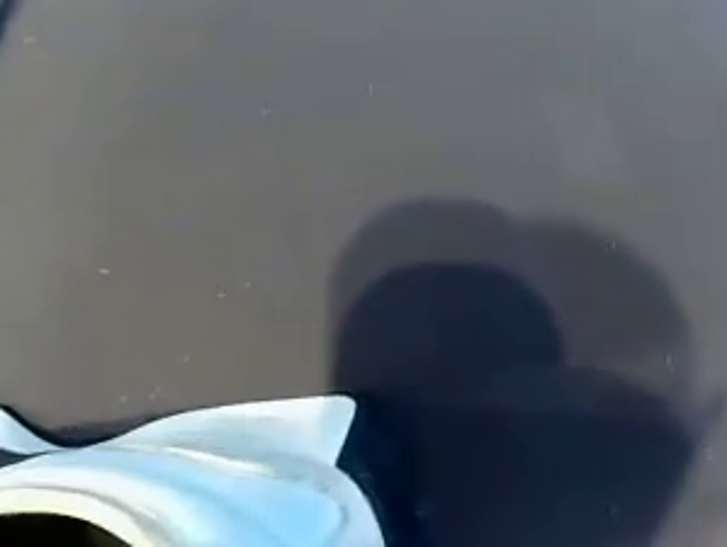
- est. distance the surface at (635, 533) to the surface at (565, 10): 195 millimetres
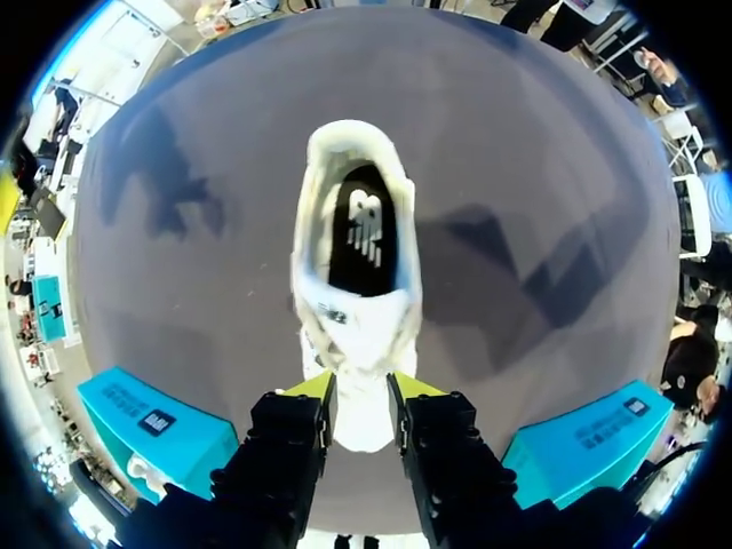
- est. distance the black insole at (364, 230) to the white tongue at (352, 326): 87 millimetres
